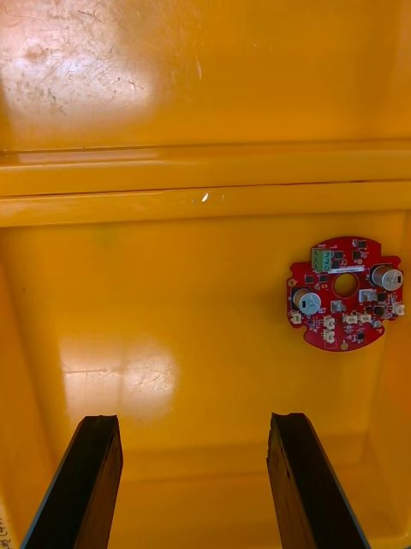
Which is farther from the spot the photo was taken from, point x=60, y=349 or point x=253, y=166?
point x=60, y=349

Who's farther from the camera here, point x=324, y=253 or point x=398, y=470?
point x=398, y=470

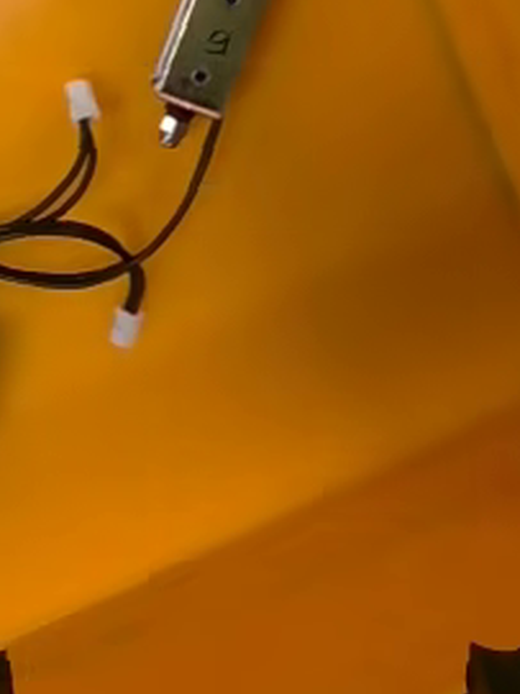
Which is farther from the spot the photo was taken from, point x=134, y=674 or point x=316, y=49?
point x=134, y=674

